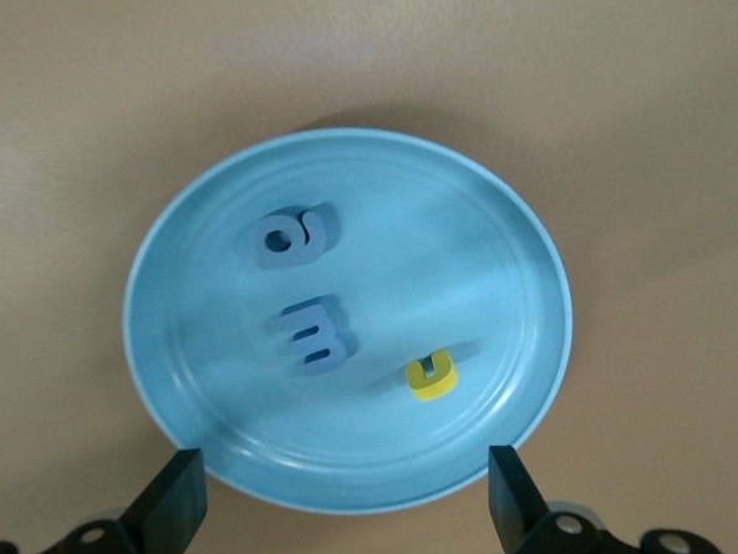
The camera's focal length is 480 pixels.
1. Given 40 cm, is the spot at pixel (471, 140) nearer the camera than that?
Yep.
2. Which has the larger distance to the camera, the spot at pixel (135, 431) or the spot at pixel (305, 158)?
The spot at pixel (135, 431).
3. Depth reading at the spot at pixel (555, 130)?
20.1 cm.
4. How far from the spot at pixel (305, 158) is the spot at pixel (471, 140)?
7.0 cm.
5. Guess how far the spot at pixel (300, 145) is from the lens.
18.2 cm.
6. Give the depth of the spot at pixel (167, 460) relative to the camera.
27.2 cm.
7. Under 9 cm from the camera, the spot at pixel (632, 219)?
Nope.
